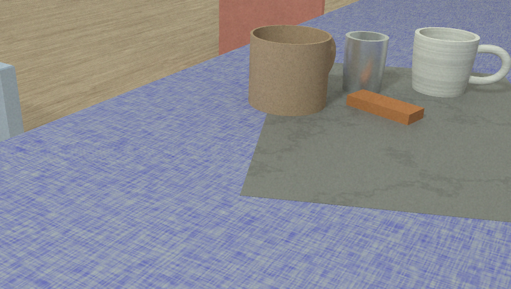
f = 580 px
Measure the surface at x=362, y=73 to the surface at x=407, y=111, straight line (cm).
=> 8.7
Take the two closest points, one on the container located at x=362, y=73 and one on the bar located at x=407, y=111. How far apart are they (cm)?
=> 1.1
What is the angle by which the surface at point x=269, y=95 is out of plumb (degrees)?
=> 0
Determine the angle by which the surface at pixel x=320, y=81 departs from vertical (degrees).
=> 0
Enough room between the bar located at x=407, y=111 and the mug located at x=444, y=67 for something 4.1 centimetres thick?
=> Yes
